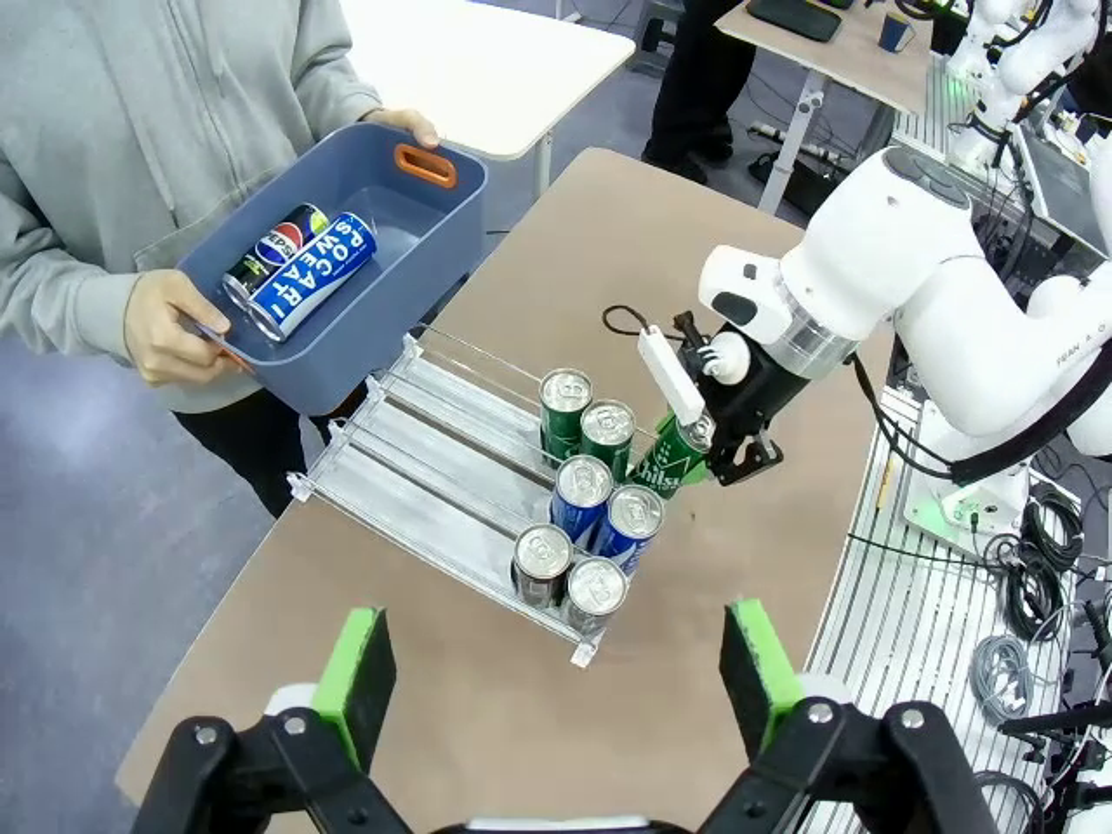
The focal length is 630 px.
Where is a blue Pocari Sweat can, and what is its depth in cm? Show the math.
Pixel: (584, 482)
Endpoints: (553, 491), (605, 507)
Span in the image = √((605 − 553)² + (507 − 491)²) = 54 px
Actual span ≈ 4.8 cm
Depth = focal length × actual span ÷ span in the image = 630 × 4.8 ÷ 54 = 56.0 cm
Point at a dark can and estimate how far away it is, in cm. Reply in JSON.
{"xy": [306, 221], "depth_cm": 55.2}
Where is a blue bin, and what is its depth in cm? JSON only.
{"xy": [419, 195], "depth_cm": 61.8}
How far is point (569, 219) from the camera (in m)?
0.933
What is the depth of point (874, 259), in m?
0.361
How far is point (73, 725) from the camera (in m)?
1.185
